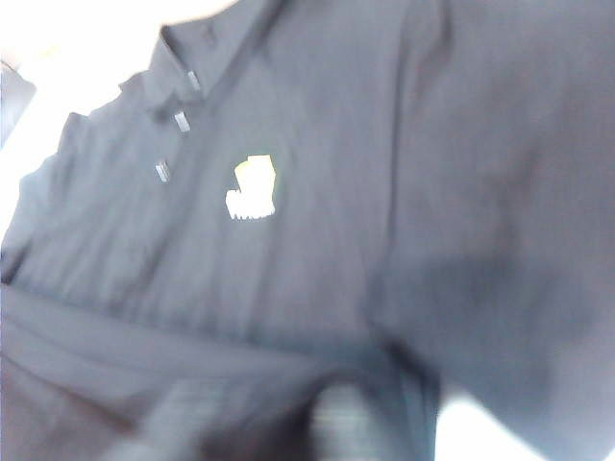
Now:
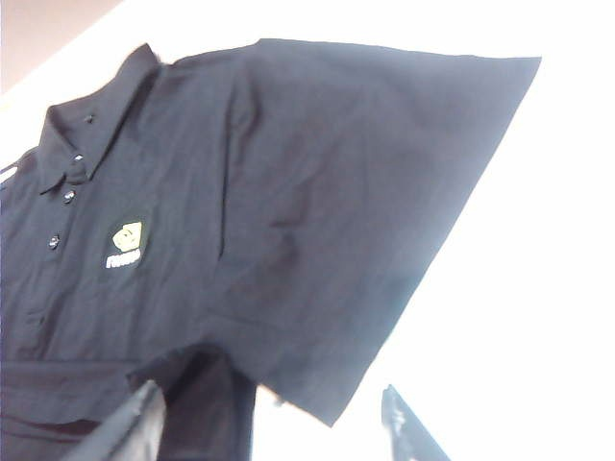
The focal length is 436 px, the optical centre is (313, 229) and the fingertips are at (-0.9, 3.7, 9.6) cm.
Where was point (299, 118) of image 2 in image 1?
[513, 50]
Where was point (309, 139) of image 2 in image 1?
[531, 79]
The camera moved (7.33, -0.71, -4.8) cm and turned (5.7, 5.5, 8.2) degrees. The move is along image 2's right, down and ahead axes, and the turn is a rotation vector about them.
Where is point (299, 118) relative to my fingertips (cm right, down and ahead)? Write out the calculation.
Match in image 1: (513, 50)
Lens distortion: small
Without the rotation = (513, 50) rotated by (-5.7, -5.5, -8.2) degrees = (436, 82)
Disparity in x = 436 − 299 = 137 px
Pixels from centre = 436 − 313 = 123 px
Depth = (focal length × move right − pixels from centre × move ahead) ÷ disparity = (436 × 7.33 − 123 × (-4.8)) ÷ 137 = (3195.88 − (-590.4)) ÷ 137 = 3786.28 ÷ 137 = 27.6 cm
Right of the camera = (x − centre x) × depth ÷ focal length = (299 − 313) × 27.6 ÷ 436 = -0.9 cm
Down from the camera = (y − centre y) × depth ÷ focal length = (118 − 229) × 27.6 ÷ 436 = -7.0 cm
From the fingertips = (right, down, depth) − fingertips = (-0.9, -7.0, 27.6) − (-0.9, 3.7, 9.6) = (0.0, -10.7, 18.0) cm
Is that point where the fingertips would close? no
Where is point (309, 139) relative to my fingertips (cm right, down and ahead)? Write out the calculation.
Match in image 1: (531, 79)
Lens distortion: small
Without the rotation = (531, 79) rotated by (-5.7, -5.5, -8.2) degrees = (457, 106)
Disparity in x = 457 − 309 = 148 px
Pixels from centre = 457 − 313 = 144 px
Depth = (focal length × move right − pixels from centre × move ahead) ÷ disparity = (436 × 7.33 − 144 × (-4.8)) ÷ 148 = (3195.88 − (-691.2)) ÷ 148 = 3887.08 ÷ 148 = 26.3 cm
Right of the camera = (x − centre x) × depth ÷ focal length = (309 − 313) × 26.3 ÷ 436 = -0.2 cm
Down from the camera = (y − centre y) × depth ÷ focal length = (139 − 229) × 26.3 ÷ 436 = -5.4 cm
From the fingertips = (right, down, depth) − fingertips = (-0.2, -5.4, 26.3) − (-0.9, 3.7, 9.6) = (0.7, -9.1, 16.7) cm
Is that point where the fingertips would close? no
